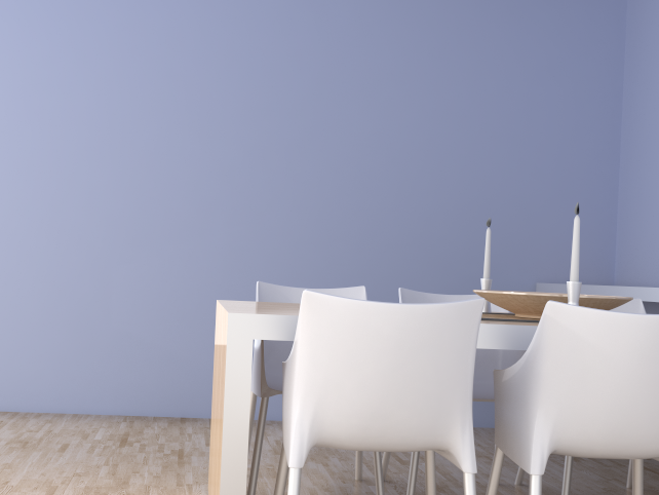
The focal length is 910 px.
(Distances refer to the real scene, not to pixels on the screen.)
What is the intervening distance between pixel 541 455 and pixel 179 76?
11.2 ft

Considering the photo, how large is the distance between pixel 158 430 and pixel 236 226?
122 centimetres

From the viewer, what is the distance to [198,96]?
199 inches

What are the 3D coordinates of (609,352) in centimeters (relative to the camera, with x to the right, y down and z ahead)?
(66, 25, 222)

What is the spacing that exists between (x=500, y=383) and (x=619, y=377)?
14.9 inches

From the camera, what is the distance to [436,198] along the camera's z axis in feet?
17.2

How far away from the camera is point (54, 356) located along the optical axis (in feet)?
16.1

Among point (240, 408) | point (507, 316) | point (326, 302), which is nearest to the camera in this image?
point (326, 302)

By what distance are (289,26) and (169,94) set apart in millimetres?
778

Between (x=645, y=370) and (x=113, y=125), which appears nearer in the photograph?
(x=645, y=370)

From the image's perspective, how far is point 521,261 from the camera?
5313 millimetres

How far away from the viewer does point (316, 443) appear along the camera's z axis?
2201 millimetres

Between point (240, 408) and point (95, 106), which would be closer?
point (240, 408)

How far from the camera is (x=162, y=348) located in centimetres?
499

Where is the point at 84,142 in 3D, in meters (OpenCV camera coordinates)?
(-1.35, -0.58, 4.95)

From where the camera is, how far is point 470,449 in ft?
7.32

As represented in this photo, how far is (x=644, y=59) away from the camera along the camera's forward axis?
520 centimetres

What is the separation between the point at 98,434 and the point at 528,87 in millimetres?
3069

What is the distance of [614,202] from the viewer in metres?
5.40

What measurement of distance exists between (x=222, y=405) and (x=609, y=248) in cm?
353

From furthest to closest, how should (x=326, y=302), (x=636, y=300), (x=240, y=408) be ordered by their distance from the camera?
(x=636, y=300) → (x=240, y=408) → (x=326, y=302)

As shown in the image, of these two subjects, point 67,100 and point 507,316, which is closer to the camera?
point 507,316

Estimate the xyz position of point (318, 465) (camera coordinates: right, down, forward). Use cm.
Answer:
(-5, 95, 394)
